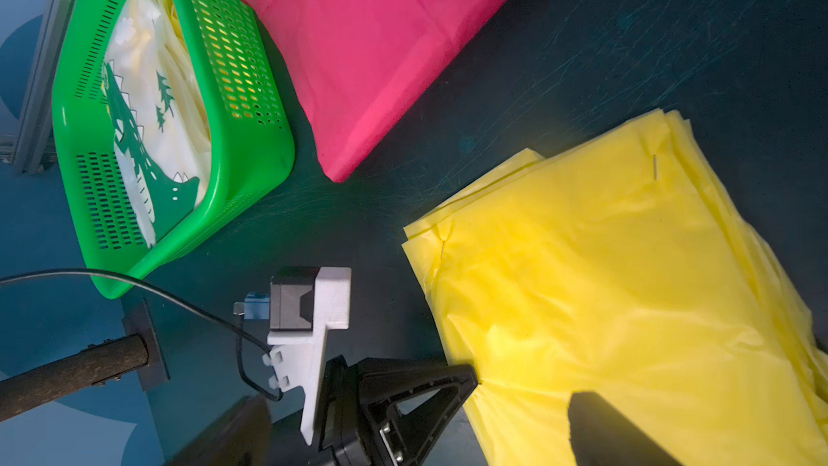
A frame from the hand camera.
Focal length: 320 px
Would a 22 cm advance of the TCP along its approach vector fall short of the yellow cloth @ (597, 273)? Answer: No.
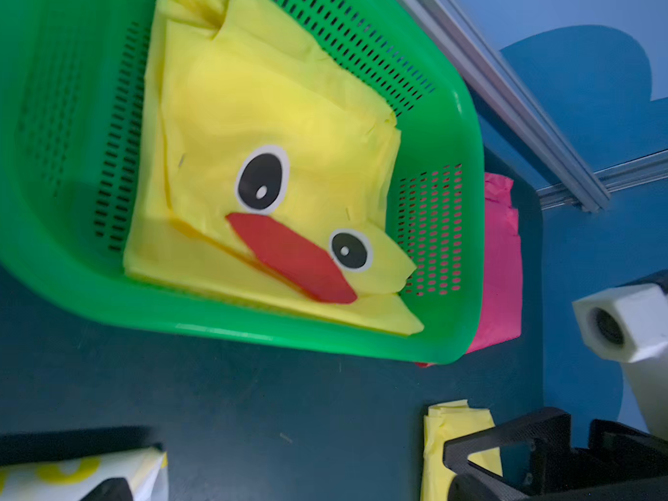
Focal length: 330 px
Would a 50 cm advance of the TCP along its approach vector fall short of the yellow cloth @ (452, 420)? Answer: No.
